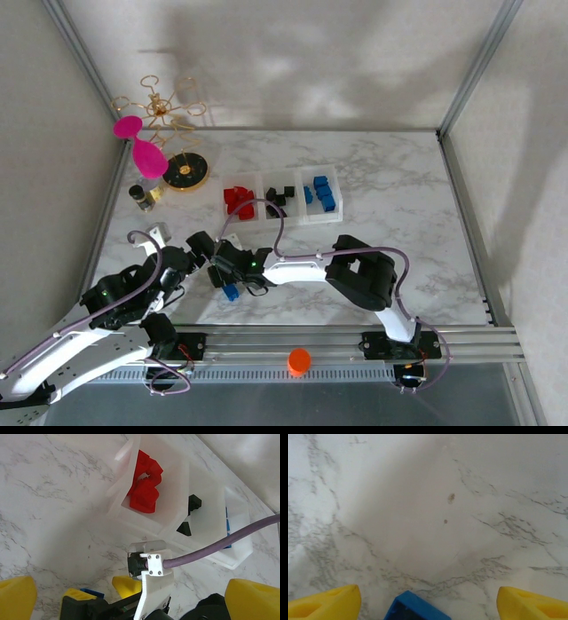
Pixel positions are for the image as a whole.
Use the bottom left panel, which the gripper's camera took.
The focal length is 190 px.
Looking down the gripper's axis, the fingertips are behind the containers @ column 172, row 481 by 31 cm.
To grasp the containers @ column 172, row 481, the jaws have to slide right.
